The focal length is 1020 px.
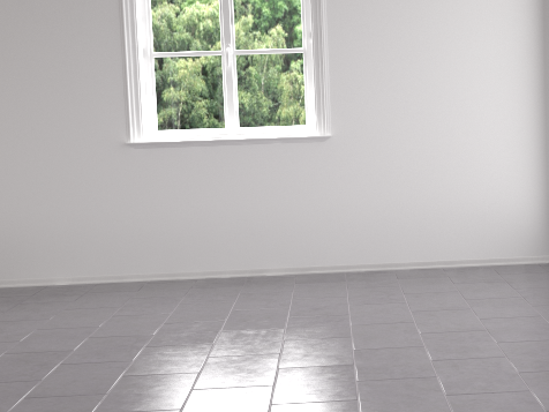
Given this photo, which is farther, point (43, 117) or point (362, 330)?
point (43, 117)

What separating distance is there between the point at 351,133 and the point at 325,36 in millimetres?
613

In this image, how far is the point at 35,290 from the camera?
635 centimetres

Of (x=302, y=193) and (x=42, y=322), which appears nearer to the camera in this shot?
(x=42, y=322)

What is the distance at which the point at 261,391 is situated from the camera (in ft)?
12.3

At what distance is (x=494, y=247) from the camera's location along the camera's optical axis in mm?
6350

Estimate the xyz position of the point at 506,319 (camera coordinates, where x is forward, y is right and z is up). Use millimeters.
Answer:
(4729, 1092, -534)

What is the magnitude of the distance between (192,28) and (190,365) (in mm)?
2916

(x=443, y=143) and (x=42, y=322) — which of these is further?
(x=443, y=143)

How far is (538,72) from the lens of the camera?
623 cm

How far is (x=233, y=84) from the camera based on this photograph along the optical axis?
6.52m

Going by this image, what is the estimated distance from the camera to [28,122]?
21.1 feet

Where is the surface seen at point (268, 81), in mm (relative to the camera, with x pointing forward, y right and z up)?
(6538, -35, 790)

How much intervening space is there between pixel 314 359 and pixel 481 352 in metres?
0.68

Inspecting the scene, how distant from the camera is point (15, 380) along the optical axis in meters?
4.15

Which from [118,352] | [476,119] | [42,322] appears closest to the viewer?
[118,352]

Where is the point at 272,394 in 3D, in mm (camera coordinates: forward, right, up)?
(3712, -3, -677)

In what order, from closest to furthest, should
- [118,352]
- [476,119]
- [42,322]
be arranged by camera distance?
[118,352]
[42,322]
[476,119]

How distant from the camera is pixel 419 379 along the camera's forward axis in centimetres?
377

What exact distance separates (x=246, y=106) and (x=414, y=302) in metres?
1.94

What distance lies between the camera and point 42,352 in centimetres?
462

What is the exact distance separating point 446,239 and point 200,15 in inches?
82.4

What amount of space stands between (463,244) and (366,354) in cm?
233
